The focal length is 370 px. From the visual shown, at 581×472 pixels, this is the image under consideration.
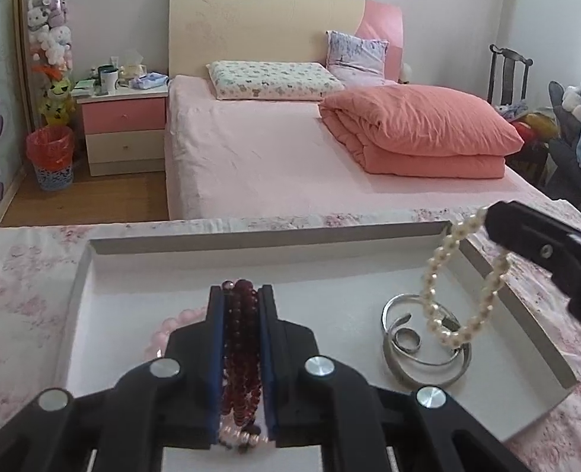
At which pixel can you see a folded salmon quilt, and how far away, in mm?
(414, 130), 1083 mm

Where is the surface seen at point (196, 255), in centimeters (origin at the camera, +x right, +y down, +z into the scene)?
(-7.1, 1.6, 27.2)

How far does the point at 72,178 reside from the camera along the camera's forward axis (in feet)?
5.454

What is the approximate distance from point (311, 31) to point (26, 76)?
168.6cm

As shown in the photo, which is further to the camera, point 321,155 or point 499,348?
point 321,155

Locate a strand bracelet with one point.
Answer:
[240,355]

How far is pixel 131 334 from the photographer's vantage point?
0.221 metres

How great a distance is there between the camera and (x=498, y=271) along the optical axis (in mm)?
147

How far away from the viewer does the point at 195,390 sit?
0.074 m

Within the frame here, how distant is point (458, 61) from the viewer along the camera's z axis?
242.0 cm

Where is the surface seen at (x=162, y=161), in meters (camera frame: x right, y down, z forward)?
(-0.671, -0.389, 1.804)

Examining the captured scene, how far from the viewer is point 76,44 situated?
5.105 feet

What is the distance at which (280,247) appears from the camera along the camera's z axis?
293 mm

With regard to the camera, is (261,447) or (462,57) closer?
(261,447)

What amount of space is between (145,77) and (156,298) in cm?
179.6

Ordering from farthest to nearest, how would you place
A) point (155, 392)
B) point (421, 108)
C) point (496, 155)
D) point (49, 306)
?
point (496, 155) > point (421, 108) > point (49, 306) > point (155, 392)

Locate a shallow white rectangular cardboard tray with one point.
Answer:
(136, 249)

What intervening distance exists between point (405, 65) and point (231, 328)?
8.349 ft

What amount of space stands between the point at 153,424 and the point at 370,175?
1.168 m

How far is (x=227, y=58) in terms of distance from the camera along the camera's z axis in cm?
183.9
